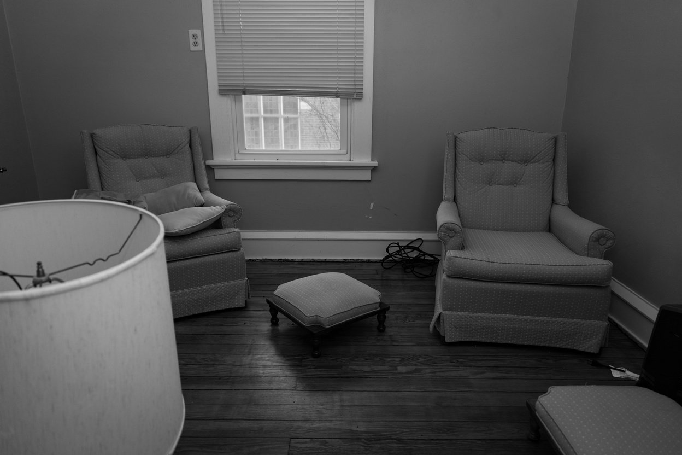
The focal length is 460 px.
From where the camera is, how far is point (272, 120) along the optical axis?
325 cm

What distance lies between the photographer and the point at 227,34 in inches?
119

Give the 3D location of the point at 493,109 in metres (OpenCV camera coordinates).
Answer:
(1.06, -0.82, 3.18)

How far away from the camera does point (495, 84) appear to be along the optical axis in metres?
3.14

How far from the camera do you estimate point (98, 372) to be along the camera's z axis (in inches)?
18.9

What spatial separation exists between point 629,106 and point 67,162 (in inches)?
140

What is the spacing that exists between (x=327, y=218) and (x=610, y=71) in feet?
6.55

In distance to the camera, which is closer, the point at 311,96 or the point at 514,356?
the point at 514,356

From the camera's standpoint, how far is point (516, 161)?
2793 mm

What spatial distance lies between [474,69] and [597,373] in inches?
80.5

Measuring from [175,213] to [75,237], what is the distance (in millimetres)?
1839

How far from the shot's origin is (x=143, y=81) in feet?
10.2

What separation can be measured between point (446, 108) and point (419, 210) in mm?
743

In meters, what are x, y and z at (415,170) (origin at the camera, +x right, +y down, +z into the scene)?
(0.53, -0.41, 3.29)

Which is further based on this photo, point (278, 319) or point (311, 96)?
point (311, 96)

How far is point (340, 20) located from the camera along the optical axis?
3002 millimetres

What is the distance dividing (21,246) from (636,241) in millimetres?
2662

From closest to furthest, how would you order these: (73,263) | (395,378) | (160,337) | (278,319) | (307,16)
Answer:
(160,337)
(73,263)
(395,378)
(278,319)
(307,16)

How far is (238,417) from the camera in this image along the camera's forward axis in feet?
5.77

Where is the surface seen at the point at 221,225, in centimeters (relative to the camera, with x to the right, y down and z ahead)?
(-69, -1, 263)

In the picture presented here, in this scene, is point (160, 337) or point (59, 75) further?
point (59, 75)

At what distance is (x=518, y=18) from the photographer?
9.92 ft

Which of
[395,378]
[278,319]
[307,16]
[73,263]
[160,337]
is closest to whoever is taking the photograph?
[160,337]
